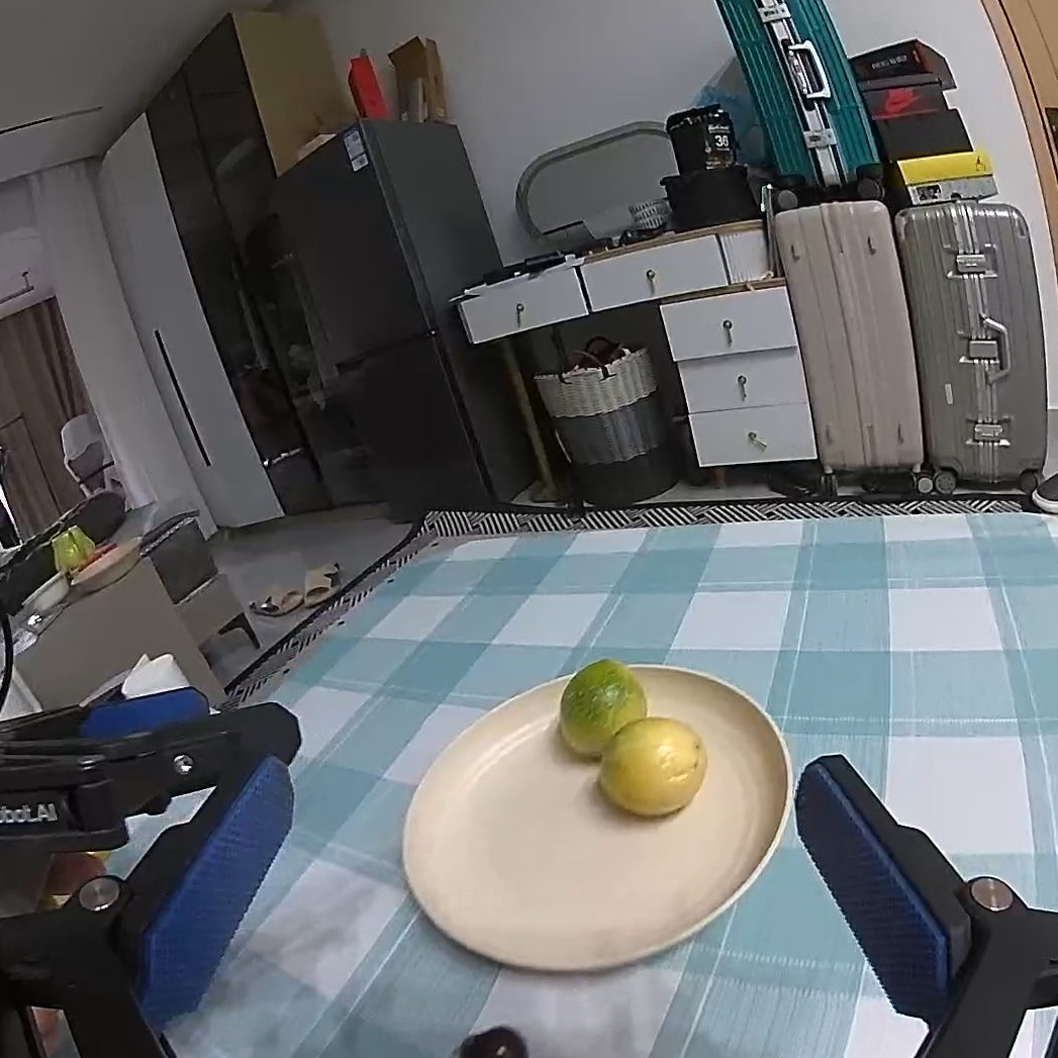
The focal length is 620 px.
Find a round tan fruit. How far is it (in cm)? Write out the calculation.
Position in the image: (653, 771)
Endpoints: (603, 756), (703, 776)
Span in pixels = √((703 − 603)² + (776 − 756)²) = 102 px
Physical span ≈ 4.8 cm
Distance = focal length × physical span ÷ span in pixels = 620 × 4.8 ÷ 102 = 29.2 cm
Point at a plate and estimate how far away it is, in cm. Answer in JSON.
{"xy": [523, 863], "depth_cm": 29.2}
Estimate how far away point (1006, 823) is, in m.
0.213
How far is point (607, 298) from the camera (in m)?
1.547
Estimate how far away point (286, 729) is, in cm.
16.2
